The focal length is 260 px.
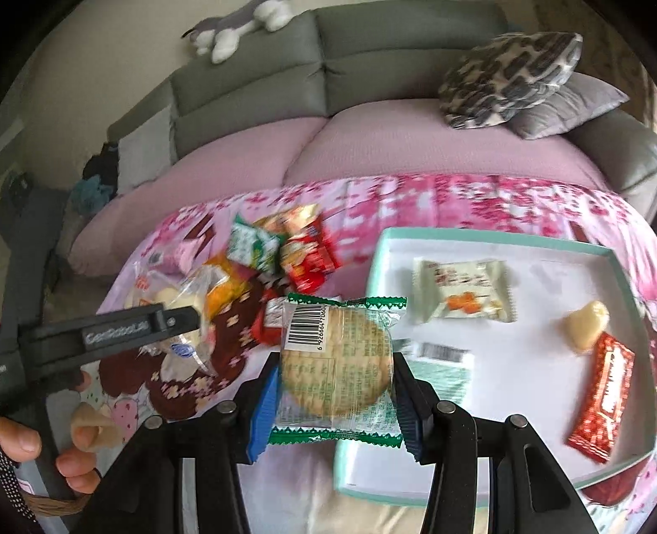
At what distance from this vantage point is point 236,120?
883 millimetres

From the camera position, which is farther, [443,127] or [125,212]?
[125,212]

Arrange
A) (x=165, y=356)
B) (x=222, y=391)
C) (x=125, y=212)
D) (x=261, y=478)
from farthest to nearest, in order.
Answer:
(x=125, y=212)
(x=165, y=356)
(x=222, y=391)
(x=261, y=478)

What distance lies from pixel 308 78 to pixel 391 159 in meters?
0.670

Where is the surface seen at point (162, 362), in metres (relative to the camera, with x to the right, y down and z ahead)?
(-0.199, 0.109, 0.243)

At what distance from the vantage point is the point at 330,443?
0.157 m

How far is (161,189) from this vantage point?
70.9 cm

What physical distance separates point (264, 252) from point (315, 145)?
1.313 feet

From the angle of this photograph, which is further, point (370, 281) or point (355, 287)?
point (355, 287)

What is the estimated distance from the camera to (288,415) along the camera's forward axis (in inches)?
3.66

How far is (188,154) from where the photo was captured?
0.946 meters

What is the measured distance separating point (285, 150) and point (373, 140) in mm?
263

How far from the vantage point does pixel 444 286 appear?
19.6 centimetres

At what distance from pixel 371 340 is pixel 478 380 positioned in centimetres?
11.8

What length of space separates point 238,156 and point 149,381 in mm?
634

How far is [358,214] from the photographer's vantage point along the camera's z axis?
0.322 metres

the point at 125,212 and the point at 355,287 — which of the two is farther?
the point at 125,212

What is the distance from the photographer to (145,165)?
3.124 ft

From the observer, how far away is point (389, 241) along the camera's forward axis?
0.255 m

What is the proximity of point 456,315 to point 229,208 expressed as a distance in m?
0.393

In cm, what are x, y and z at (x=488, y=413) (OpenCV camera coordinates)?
(11.7, 10.3, 13.7)

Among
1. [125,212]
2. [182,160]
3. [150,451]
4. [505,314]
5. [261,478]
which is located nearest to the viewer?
[150,451]

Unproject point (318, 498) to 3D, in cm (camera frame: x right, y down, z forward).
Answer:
(-0.8, 16.4, 12.7)
